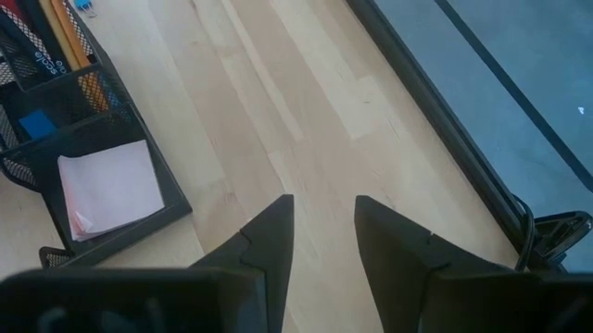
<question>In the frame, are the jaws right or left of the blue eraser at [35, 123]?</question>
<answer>Right.</answer>
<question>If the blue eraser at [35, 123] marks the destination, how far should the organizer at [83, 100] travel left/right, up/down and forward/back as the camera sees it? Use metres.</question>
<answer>Left: 0.056 metres, down: 0.016 metres and forward: 0.019 metres.</answer>
